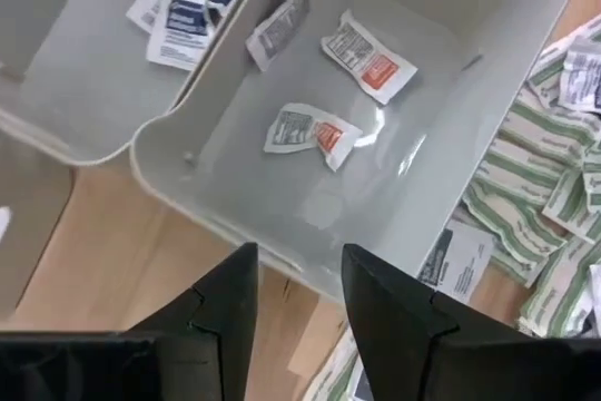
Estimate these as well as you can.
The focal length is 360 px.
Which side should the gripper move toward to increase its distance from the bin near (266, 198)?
right
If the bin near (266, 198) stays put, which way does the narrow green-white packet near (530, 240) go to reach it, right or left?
left
